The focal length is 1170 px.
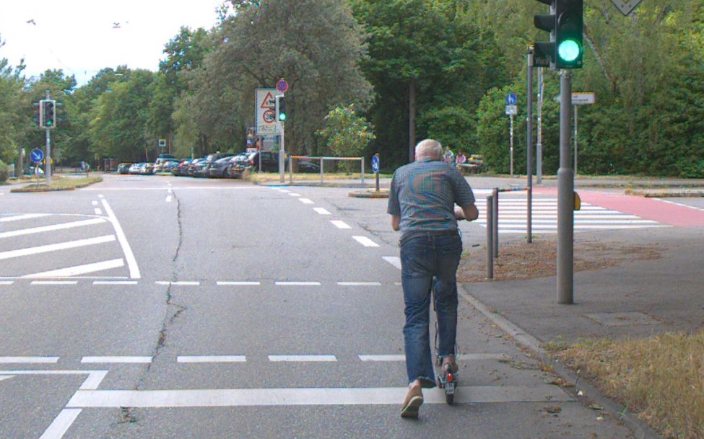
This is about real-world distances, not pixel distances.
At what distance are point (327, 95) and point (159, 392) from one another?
4836cm

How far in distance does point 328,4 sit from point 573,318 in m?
43.5

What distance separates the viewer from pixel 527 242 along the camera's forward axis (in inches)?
731

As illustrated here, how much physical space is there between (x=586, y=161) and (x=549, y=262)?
28296 mm

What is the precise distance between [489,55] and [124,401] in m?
57.5

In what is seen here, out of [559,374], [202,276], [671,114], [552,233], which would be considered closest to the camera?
[559,374]

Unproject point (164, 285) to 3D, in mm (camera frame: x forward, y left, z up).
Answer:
(13245, 2119, -707)

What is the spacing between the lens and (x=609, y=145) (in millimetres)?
42870

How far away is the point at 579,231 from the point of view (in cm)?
2191

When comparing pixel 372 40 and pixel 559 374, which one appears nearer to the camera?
pixel 559 374

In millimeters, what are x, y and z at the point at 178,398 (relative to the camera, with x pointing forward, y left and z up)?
(7382, 1091, -1071)

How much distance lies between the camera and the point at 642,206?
2748 centimetres

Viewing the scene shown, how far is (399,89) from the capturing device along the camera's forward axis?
67.5 meters

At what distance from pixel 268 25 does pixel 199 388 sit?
144 feet

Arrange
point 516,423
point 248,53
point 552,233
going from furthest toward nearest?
1. point 248,53
2. point 552,233
3. point 516,423

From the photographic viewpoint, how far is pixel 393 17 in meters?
60.2

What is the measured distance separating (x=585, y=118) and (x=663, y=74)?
10.6 feet

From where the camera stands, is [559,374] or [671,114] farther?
[671,114]

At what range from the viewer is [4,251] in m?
16.9

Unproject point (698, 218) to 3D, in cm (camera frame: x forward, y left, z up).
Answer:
(2483, -735, 3)

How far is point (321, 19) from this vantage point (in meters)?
50.2

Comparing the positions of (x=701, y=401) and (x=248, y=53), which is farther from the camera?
(x=248, y=53)

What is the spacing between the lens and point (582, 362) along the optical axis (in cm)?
816
